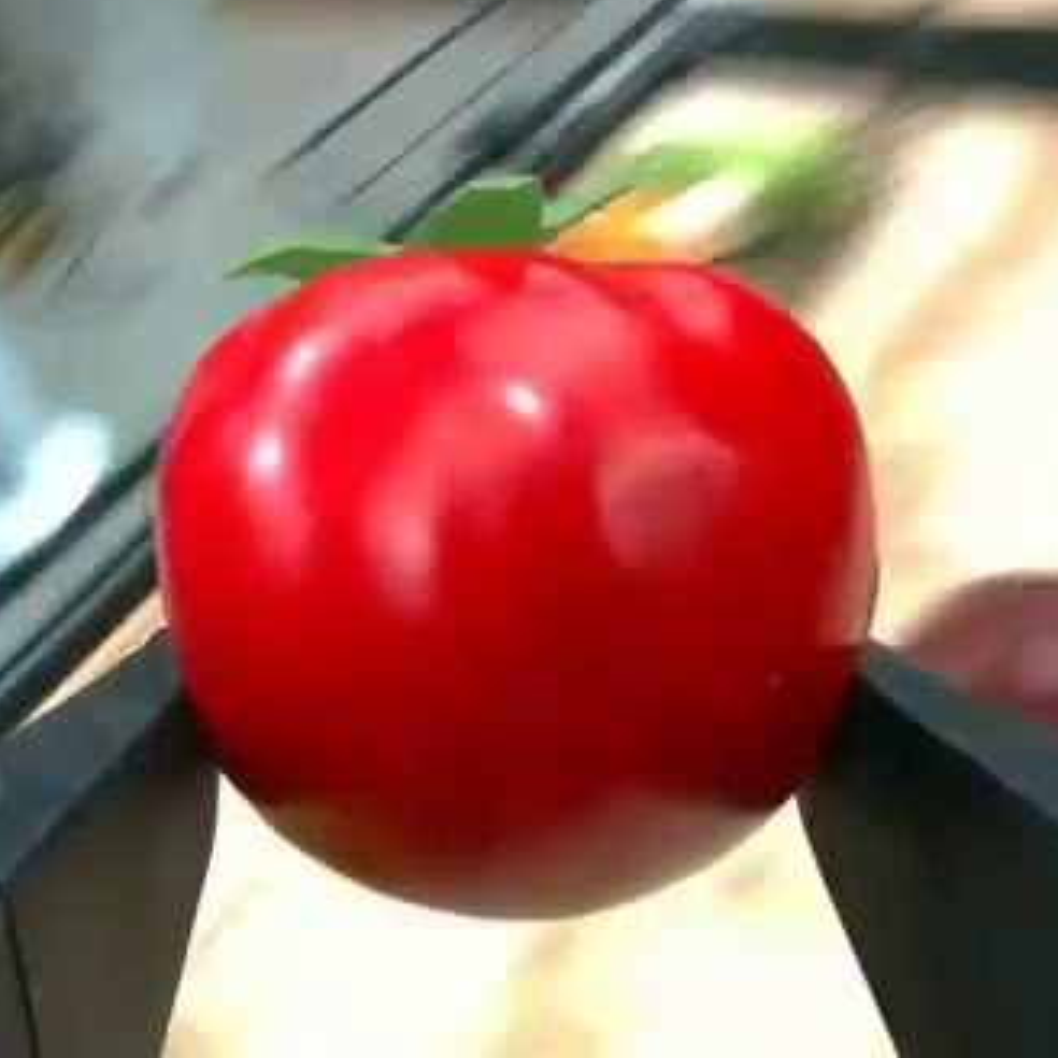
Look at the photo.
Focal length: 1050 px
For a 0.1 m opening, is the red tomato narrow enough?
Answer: Yes.
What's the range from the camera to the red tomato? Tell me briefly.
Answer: The red tomato is at a depth of 0.071 m.
